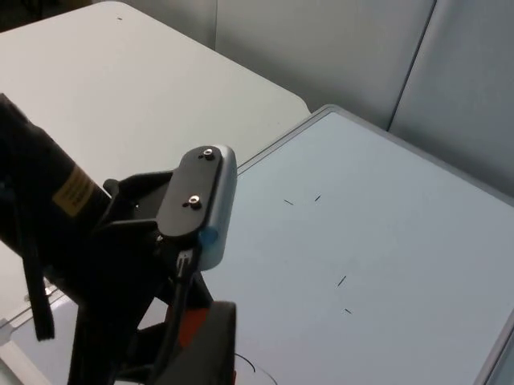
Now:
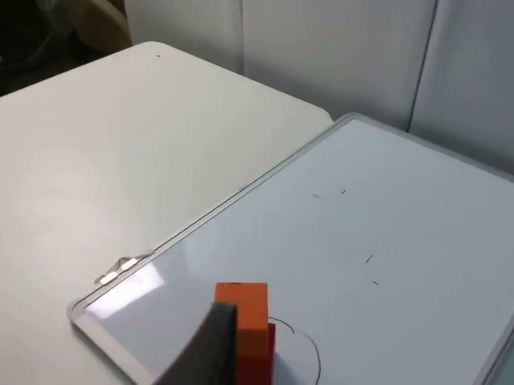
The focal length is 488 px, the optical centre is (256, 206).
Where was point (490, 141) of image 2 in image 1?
[476, 150]
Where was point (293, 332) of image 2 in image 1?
[254, 370]
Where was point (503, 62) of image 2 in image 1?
[502, 68]
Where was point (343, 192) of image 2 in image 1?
[317, 199]
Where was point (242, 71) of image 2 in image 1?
[213, 45]
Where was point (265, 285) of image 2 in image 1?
hidden
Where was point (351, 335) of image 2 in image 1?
[319, 376]
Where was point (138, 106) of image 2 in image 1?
[92, 78]
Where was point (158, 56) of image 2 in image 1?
[120, 19]
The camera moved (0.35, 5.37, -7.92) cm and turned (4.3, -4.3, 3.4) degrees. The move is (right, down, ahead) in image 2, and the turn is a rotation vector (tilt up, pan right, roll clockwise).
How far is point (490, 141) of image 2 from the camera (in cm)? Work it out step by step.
Same point in image 1: (476, 150)
Lens distortion: small
Without the rotation = (476, 150) rotated by (-4.3, 4.3, -3.4) degrees = (517, 171)
Shift in y = 171 - 141 = 30 px
Pixels from centre = 171 - 206 = -35 px
Depth = (focal length * move down - pixels from centre * move ahead) / shift = (488 * 5.37 - (-35) * (-7.92)) / 30 = (2620.56 - 277.2) / 30 = 2343.36 / 30 = 78.1 cm
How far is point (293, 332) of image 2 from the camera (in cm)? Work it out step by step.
Same point in image 1: (254, 370)
Lens distortion: small
Without the rotation = (254, 370) rotated by (-4.3, 4.3, -3.4) degrees = (302, 411)
Shift in y = 411 - 332 = 79 px
Pixels from centre = 411 - 206 = 205 px
Depth = (focal length * move down - pixels from centre * move ahead) / shift = (488 * 5.37 - 205 * (-7.92)) / 79 = (2620.56 - (-1623.6)) / 79 = 4244.16 / 79 = 53.7 cm
